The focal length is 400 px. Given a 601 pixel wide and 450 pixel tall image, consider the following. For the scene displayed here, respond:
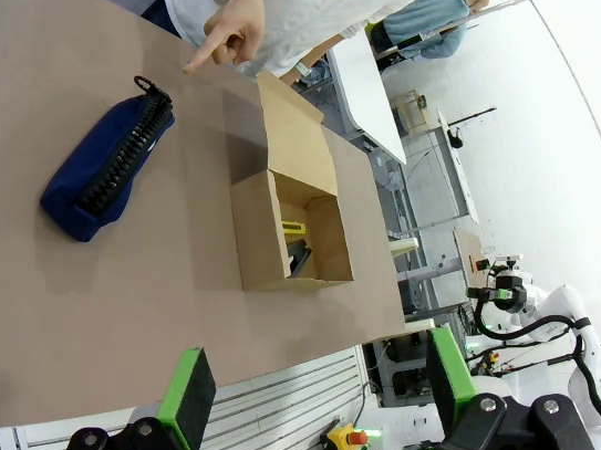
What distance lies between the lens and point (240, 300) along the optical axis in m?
0.624

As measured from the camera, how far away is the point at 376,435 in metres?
0.954

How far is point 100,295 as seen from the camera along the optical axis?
42.0 centimetres

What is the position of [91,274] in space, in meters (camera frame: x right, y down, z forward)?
(-0.242, 0.056, 0.418)

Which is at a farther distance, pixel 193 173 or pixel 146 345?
pixel 193 173

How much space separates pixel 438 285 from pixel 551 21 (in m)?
3.497

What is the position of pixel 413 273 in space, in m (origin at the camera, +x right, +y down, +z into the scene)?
(0.772, 0.332, 2.654)

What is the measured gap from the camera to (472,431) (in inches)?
3.30

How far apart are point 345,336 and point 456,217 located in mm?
3153

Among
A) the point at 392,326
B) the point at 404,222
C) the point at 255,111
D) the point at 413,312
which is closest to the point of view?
the point at 255,111

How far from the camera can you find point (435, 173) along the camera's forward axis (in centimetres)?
423.2

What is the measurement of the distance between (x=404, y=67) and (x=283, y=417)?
192.86 inches

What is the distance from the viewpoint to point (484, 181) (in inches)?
162.51

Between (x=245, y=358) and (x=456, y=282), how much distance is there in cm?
367.5

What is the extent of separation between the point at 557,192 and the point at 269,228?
411.2cm

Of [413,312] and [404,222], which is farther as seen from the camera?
[404,222]

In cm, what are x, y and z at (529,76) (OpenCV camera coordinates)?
(262.1, -172.4, 387.0)

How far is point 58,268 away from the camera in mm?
384

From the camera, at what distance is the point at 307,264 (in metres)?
0.821

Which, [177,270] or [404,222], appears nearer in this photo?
[177,270]

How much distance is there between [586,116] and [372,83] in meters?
3.346

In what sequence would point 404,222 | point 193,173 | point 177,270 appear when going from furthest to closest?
point 404,222, point 193,173, point 177,270

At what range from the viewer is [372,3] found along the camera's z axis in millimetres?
760
